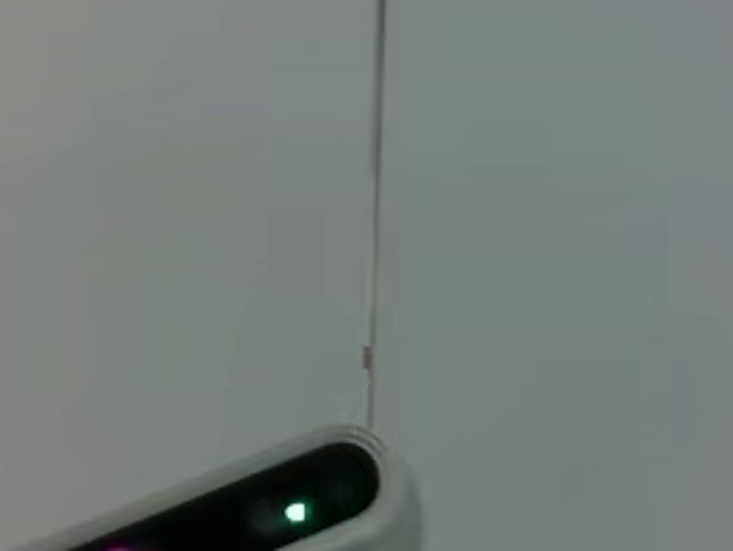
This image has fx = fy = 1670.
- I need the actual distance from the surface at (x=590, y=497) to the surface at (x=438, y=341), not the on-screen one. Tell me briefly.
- Estimated: 9.6 centimeters.
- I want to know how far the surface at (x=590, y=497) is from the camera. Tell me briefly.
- About 72.7 centimeters from the camera.
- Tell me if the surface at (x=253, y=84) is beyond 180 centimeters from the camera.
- no
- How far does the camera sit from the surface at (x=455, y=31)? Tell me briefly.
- It's about 72.7 centimeters away.
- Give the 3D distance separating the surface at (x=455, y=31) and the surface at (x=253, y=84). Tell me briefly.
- Estimated: 9.1 centimeters.
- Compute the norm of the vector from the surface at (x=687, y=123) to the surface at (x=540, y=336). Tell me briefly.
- About 11.3 centimeters, straight-line.
